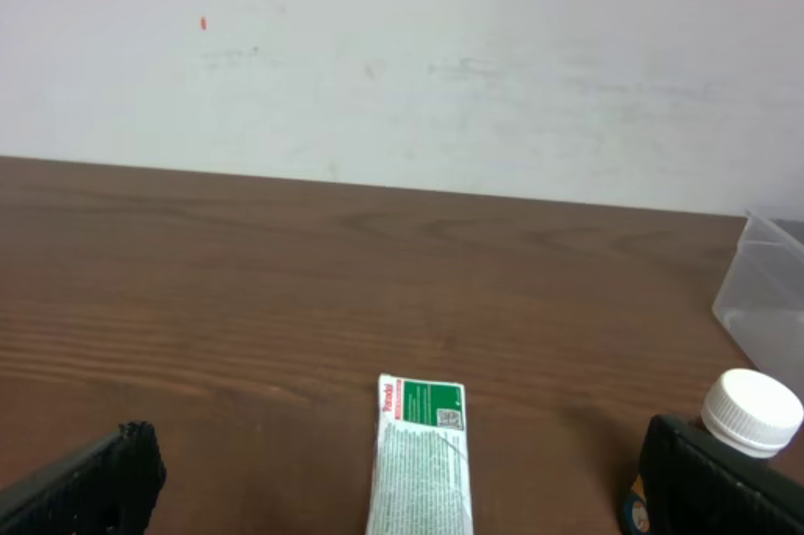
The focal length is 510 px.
**Swinging the camera left or right: which one points it more away from the bottle near <751, 417>?**
left

**If the image were cropped to keep only x >= width / 2, would the container near <800, 301> be cut out?**
no

**When laying out callouts, which side of the bottle near <751, 417>, right or left, is farther from the gripper?**
right

